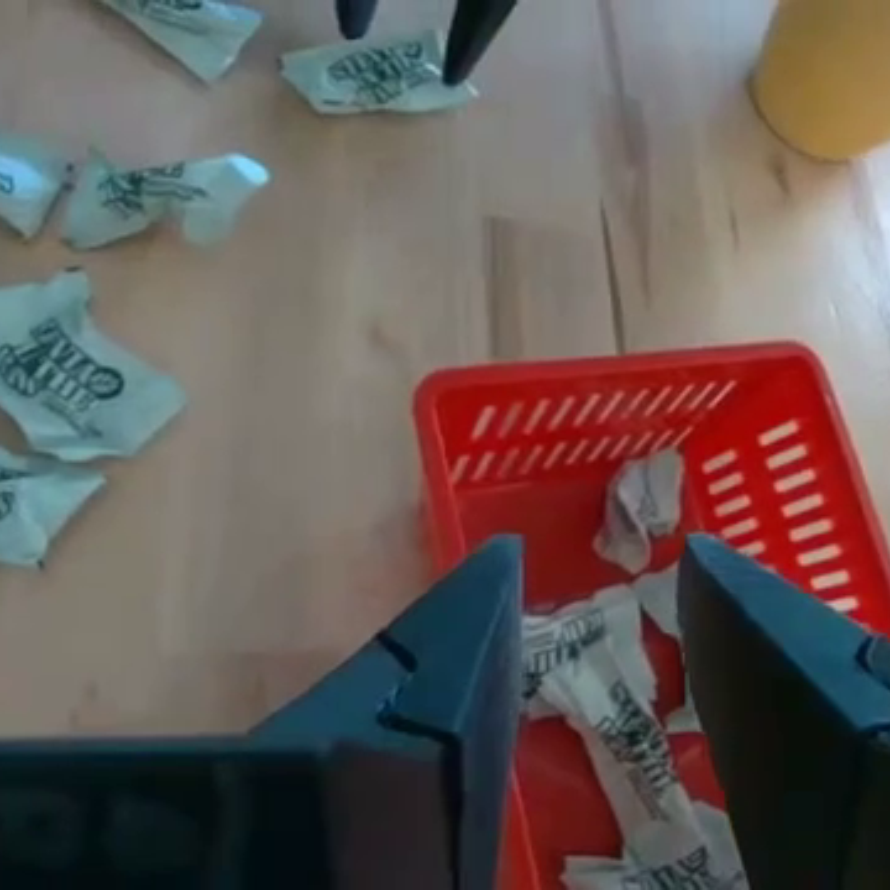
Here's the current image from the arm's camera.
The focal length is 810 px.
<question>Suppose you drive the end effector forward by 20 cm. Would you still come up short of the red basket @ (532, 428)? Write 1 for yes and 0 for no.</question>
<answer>0</answer>
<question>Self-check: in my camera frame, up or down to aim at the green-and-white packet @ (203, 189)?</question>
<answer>Up.</answer>
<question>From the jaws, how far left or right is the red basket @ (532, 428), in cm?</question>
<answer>1.3 cm to the left, roughly.</answer>
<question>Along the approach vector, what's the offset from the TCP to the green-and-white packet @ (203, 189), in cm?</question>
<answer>11.4 cm along the approach axis.</answer>
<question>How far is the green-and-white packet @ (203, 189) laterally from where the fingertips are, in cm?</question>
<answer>9.6 cm to the left.</answer>
